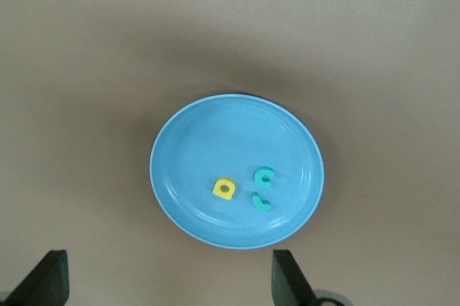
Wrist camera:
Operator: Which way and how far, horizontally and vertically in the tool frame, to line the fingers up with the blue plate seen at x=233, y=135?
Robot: 2.2 inches right / 1.2 inches up.
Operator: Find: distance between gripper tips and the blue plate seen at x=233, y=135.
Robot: 9.8 inches.
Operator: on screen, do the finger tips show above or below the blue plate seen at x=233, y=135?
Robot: Below.
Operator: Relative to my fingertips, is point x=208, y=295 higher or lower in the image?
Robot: Lower.
